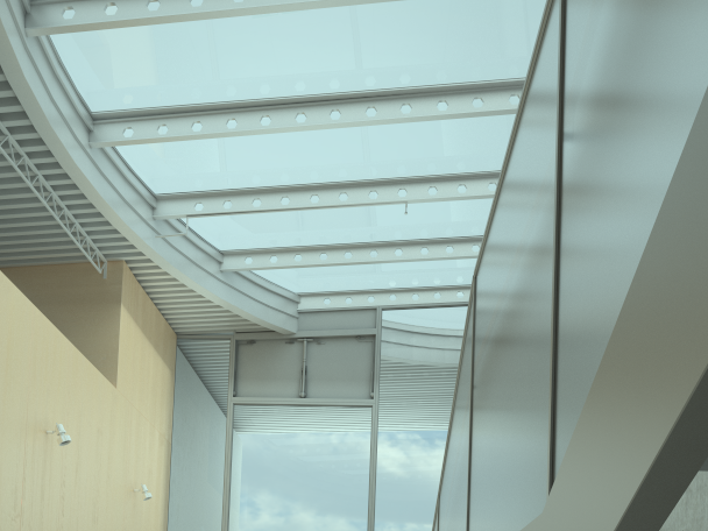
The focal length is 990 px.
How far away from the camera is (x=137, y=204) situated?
10510 mm

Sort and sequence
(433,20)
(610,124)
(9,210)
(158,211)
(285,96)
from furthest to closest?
(158,211) > (9,210) > (285,96) > (433,20) > (610,124)

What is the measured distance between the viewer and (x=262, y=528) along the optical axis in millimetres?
13015

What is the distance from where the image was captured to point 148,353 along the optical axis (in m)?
12.2

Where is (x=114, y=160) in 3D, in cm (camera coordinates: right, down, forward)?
(-225, -95, 988)

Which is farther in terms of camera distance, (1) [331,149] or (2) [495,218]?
(1) [331,149]

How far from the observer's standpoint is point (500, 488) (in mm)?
2385

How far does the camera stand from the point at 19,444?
25.2 ft

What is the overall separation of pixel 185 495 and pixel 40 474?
5285 mm

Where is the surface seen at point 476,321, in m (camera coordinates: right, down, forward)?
(0.39, 0.18, 3.30)

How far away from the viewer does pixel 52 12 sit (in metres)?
7.72

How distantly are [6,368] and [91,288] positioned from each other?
3653mm

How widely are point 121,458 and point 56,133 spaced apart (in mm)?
3857

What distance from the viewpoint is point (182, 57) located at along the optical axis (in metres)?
8.60

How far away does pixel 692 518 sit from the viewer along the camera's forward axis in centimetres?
582

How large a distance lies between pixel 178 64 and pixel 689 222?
26.4ft

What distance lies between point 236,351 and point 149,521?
292 centimetres

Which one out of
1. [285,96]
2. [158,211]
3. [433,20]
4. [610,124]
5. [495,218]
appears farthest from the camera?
[158,211]

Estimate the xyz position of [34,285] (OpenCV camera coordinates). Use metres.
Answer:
(-3.52, 0.19, 11.15)

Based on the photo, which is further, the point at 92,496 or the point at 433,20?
the point at 92,496

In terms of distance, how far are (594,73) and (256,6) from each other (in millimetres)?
6264

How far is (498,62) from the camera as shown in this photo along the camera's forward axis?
9.01m

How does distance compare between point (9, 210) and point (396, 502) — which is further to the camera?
point (396, 502)
